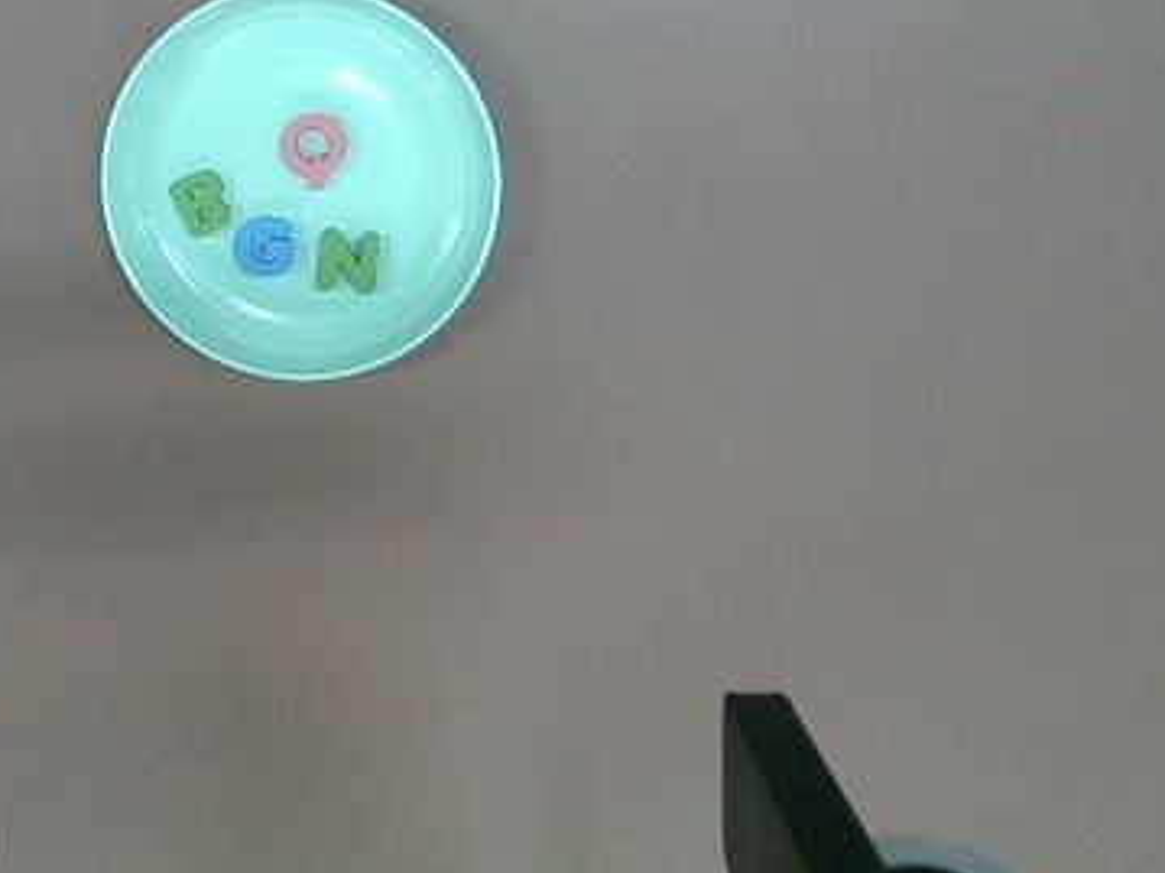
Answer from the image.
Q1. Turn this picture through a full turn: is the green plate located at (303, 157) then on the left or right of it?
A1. left

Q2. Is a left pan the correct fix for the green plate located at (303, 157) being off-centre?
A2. yes

